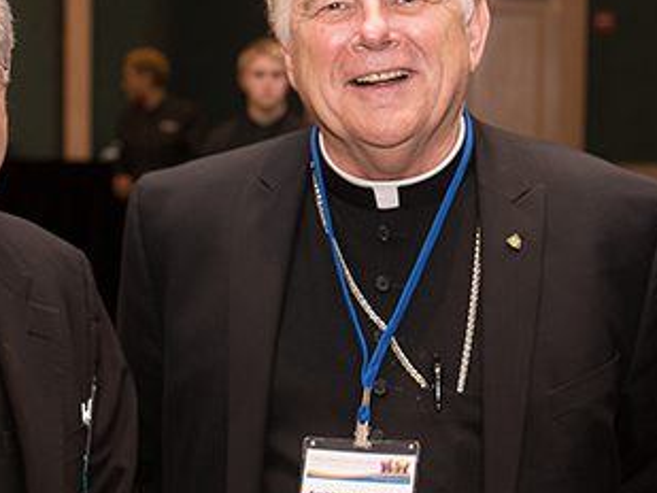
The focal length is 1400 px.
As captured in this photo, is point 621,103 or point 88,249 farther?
point 621,103

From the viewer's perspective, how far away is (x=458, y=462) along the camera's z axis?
6.92 ft

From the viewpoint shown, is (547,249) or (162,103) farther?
(162,103)

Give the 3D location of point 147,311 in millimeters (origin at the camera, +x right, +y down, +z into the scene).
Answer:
(-299, 109, 2360)

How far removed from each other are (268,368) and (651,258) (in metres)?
0.64

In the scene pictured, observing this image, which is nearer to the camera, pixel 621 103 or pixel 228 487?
pixel 228 487

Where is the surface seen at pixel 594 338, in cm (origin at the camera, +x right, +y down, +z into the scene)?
(41, 14, 212)

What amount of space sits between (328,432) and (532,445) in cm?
32

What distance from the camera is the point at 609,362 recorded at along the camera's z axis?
6.96 feet

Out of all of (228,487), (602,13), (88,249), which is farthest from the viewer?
(602,13)

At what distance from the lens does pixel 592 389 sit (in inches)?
82.3

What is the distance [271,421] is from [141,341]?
330 millimetres

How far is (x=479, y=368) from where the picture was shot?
84.3 inches

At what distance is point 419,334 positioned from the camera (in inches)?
86.7

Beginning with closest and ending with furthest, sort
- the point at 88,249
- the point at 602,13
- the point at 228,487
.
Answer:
the point at 228,487, the point at 88,249, the point at 602,13

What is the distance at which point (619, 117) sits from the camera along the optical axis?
1261cm

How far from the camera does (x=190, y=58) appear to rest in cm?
1275

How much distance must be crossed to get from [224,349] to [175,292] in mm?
159

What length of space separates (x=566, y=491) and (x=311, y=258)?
22.3 inches

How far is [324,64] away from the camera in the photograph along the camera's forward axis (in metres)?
2.19

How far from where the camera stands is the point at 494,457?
2027 mm

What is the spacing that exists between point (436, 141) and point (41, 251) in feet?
2.11

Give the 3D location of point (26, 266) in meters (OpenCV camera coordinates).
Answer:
(-0.45, 0.03, 2.16)
